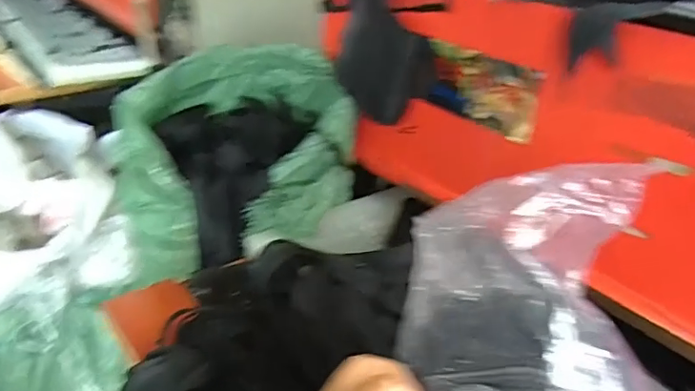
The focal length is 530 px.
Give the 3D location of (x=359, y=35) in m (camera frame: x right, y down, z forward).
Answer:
(0.021, -0.275, 0.940)

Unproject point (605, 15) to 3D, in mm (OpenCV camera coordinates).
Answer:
(279, -193, 583)

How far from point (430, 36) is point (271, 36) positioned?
0.54 m

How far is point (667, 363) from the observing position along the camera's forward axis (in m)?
0.66

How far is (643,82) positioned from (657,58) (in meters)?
0.03

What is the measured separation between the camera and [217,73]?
3.320ft

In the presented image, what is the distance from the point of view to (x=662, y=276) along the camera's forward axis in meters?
0.67

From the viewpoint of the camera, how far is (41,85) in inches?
61.85

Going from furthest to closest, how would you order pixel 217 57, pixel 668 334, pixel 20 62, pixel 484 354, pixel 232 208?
1. pixel 20 62
2. pixel 217 57
3. pixel 232 208
4. pixel 668 334
5. pixel 484 354

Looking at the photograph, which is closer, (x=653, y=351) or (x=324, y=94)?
(x=653, y=351)

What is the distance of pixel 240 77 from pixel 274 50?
0.09 metres

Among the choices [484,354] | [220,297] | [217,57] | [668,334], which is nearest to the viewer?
[484,354]

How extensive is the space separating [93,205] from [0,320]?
0.36 meters

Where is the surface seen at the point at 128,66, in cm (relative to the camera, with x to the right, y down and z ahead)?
(-66.5, -38.8, 164.5)

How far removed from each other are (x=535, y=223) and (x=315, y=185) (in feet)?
1.84

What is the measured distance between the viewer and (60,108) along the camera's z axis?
5.140ft

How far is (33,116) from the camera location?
5.105 feet

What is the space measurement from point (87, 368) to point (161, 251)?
563 millimetres

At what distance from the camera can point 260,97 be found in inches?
41.73

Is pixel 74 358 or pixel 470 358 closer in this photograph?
pixel 470 358

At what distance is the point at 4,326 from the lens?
1.30 meters

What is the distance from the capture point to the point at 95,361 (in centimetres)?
135.0

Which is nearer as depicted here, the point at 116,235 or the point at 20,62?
the point at 116,235
